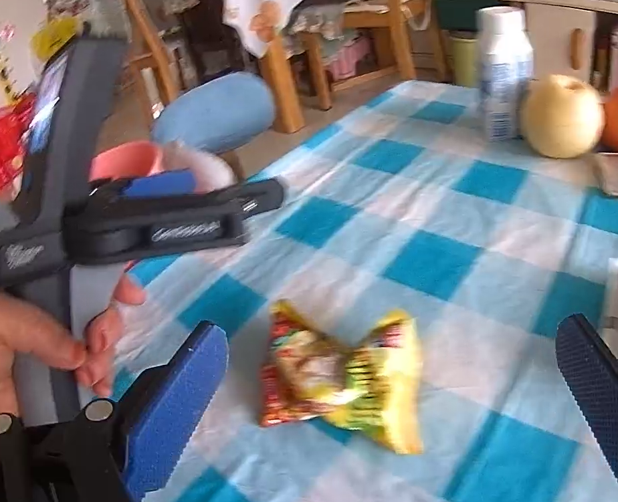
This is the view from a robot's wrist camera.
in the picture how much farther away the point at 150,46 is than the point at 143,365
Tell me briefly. Roughly 1288 millimeters.
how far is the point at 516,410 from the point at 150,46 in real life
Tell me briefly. 1879 millimeters or so.
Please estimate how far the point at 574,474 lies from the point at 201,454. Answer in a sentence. That's roughly 201 millimeters.
